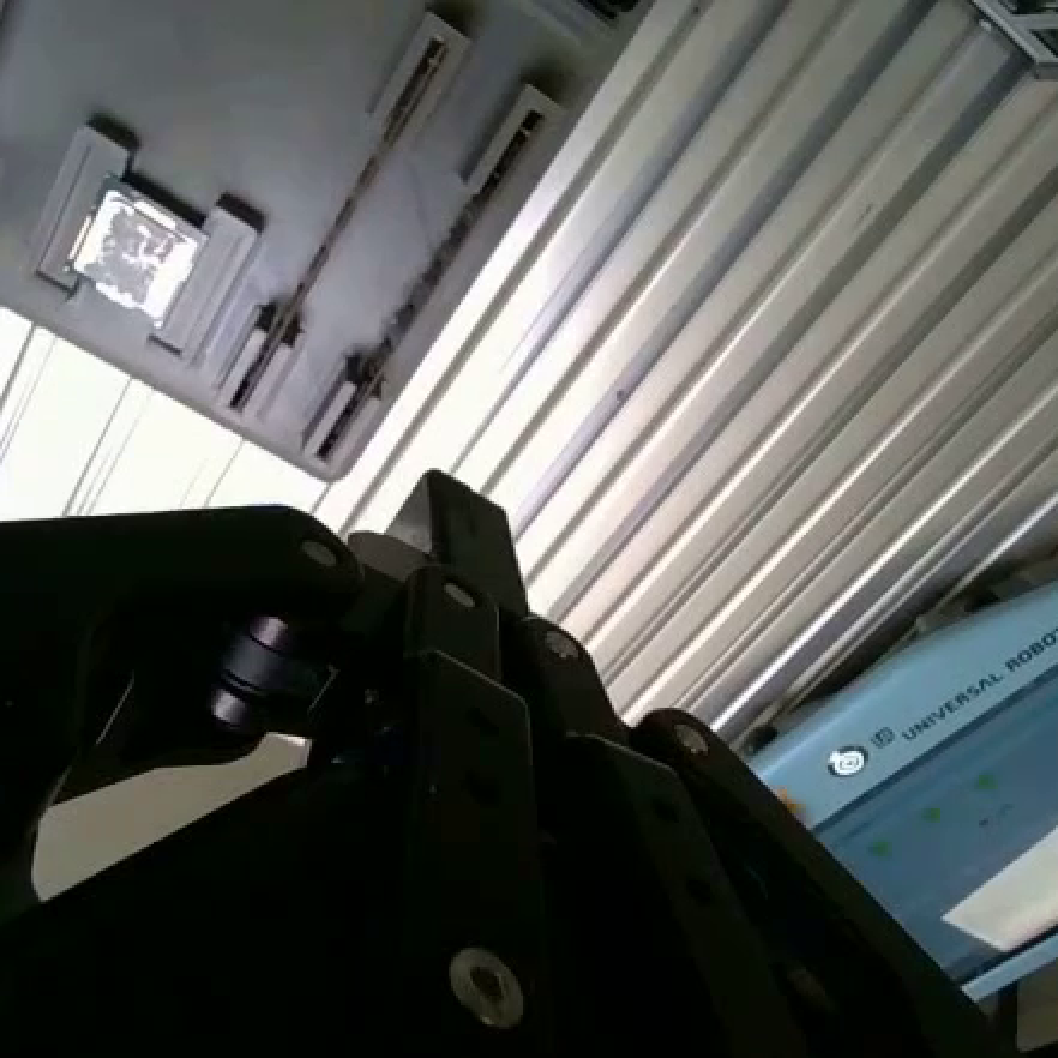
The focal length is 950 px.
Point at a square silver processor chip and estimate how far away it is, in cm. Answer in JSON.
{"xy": [140, 250], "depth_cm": 31.9}
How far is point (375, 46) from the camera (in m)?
0.299
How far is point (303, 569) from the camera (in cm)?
10.8
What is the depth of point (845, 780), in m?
0.414
